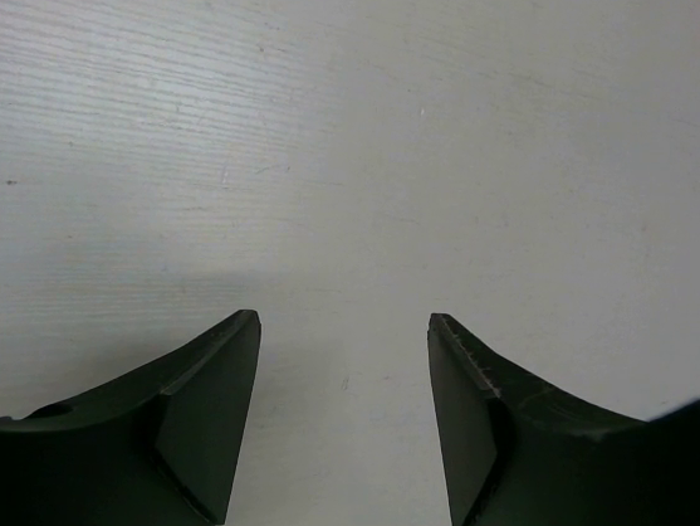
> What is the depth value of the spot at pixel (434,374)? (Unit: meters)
0.139 meters.
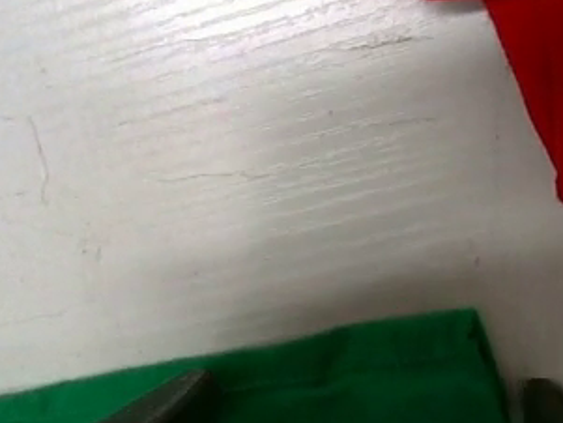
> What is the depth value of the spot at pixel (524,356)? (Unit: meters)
0.140 meters.
